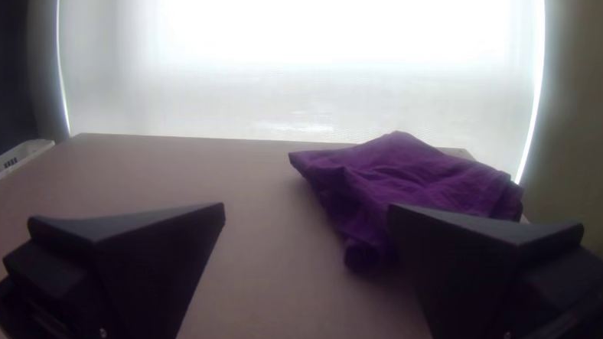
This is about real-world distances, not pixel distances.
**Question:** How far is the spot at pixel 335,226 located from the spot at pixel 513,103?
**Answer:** Roughly 65.9 centimeters.

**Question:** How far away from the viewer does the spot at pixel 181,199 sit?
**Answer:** Roughly 36.9 centimeters.

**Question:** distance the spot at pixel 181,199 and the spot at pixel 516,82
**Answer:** Roughly 84.3 centimeters.

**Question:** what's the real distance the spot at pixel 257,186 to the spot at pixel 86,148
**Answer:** Roughly 58.0 centimeters.

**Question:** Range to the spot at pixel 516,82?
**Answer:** Roughly 52.2 centimeters.

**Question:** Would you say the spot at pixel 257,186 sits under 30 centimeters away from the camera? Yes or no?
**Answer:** No.

